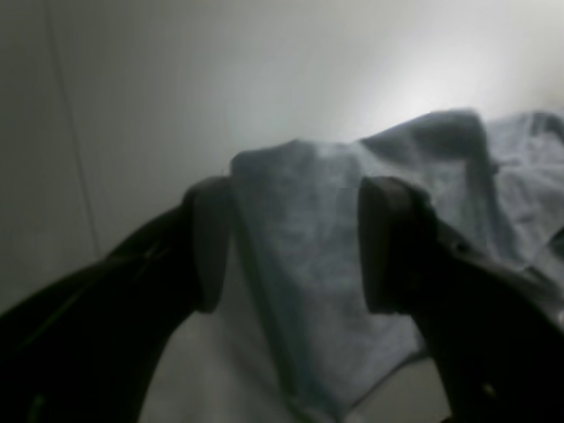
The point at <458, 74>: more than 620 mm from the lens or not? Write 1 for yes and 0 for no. 0
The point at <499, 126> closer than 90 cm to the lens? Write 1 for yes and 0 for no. 1
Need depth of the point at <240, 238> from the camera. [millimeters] 232 mm
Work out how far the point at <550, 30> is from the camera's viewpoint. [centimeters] 48.8 cm
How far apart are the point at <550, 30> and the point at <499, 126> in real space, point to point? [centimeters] 29.6 cm
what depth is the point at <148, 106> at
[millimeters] 255 mm
